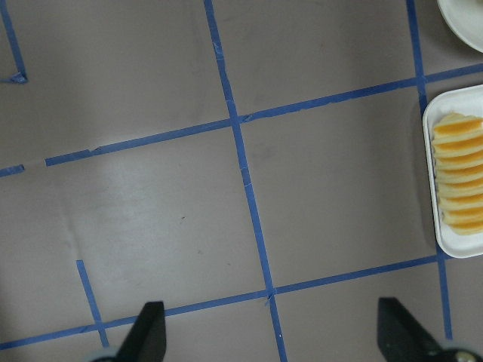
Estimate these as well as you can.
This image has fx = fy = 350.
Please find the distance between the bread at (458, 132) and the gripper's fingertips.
0.369 metres.

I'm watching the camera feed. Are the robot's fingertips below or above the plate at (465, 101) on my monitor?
Below.

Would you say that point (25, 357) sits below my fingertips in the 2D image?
Yes.

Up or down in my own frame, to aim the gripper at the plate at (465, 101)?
Up.

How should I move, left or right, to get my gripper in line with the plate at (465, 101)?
Right.

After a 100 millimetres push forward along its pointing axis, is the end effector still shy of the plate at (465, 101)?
Yes.

